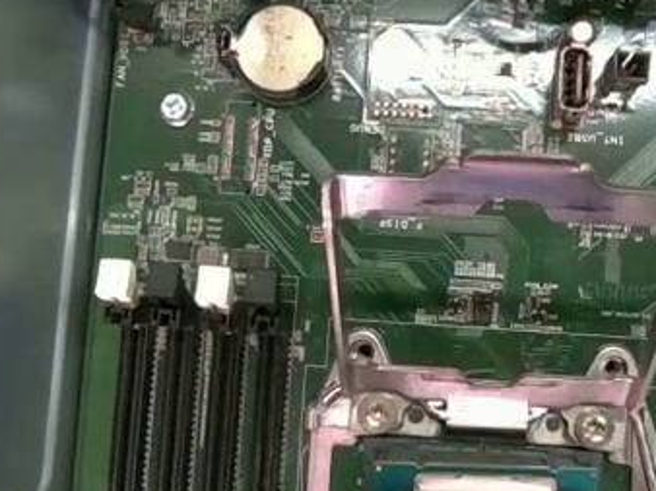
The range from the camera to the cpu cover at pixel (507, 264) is 16.8 cm.
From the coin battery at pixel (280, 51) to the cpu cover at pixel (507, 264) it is 6.9 cm.
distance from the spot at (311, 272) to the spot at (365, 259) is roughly 1.3 cm
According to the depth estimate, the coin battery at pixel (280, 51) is 17.4 cm from the camera.
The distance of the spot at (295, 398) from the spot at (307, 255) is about 3.2 cm.
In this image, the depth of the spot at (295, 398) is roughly 17.2 cm.
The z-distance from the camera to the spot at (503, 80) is 17.1 cm.
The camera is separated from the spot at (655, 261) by 16.3 cm.
